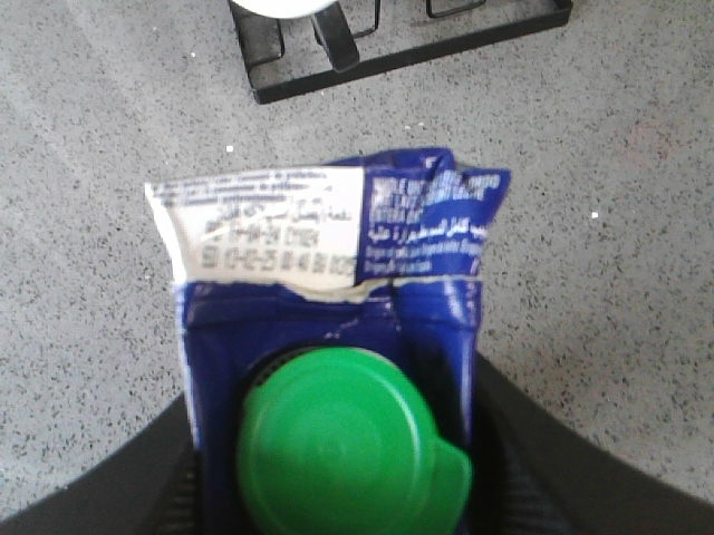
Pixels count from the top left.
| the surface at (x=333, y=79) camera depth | 37.1 centimetres |
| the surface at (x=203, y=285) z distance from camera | 8.2 centimetres |
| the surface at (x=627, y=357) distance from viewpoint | 27.5 centimetres |
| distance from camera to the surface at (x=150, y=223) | 33.6 centimetres |
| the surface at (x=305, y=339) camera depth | 8.9 centimetres |
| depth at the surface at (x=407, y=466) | 7.8 centimetres |
